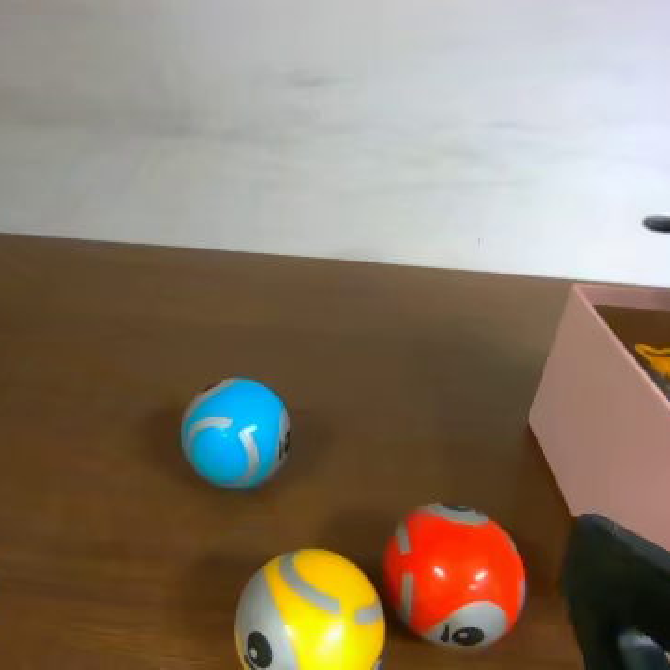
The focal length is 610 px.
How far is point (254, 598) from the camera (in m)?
0.232
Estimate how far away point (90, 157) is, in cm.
61.4
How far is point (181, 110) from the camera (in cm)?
58.2
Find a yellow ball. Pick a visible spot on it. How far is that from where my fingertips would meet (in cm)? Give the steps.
Where the fingertips would meet: at (274, 550), depth ≈ 9.5 cm
Yellow ball: at (309, 626), depth ≈ 21.8 cm
Forward = object depth − fingertip depth = 21.8 − 9.5 = 12.3 cm
Right of the fingertips ≈ 1.2 cm
Down from the fingertips ≈ 7.1 cm
Distance = √(forward² + right² + down²) = √(12.3² + 1.2² + 7.1²) = 14.3 cm
